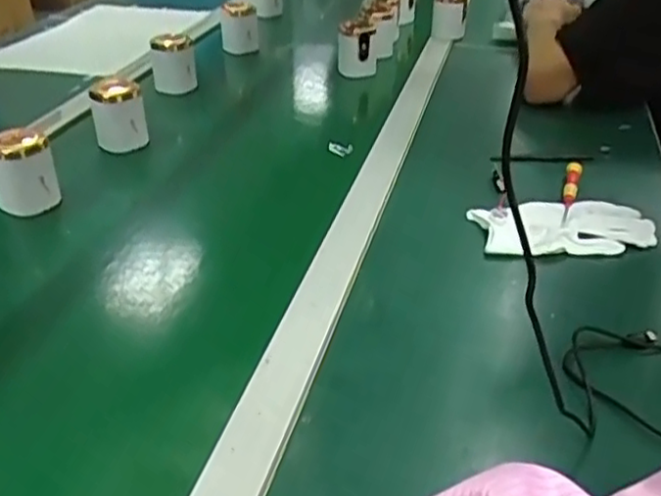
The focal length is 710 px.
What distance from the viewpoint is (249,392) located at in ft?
1.629

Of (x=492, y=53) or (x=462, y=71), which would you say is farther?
(x=492, y=53)

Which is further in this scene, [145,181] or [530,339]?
[145,181]

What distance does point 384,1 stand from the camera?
1131 mm

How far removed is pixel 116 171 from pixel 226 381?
35.4 centimetres

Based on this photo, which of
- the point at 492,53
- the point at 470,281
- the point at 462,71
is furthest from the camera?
the point at 492,53

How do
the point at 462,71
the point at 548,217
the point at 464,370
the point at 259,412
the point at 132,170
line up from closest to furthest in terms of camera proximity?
the point at 259,412, the point at 464,370, the point at 548,217, the point at 132,170, the point at 462,71

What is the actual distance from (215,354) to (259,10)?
0.645 metres

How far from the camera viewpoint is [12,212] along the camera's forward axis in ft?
2.399

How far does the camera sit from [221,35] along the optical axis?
3.737 ft

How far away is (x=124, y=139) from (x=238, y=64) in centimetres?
38.2

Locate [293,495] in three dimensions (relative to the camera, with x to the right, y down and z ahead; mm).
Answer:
(-23, 151, 435)

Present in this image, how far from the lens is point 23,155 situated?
2.309 ft

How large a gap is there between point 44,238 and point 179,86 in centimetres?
34.8

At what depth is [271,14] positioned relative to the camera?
4.338ft

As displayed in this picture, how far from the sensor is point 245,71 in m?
1.189

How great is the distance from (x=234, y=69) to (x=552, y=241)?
2.287ft

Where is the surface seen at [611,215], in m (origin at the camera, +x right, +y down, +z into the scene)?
(0.278, -0.032, 0.702)

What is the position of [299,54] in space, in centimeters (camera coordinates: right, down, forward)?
(-7.1, -43.8, 161.7)

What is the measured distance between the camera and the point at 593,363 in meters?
0.518

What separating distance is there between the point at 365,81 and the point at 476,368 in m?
0.623

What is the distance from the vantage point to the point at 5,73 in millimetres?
1090

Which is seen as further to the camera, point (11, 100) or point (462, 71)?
point (11, 100)
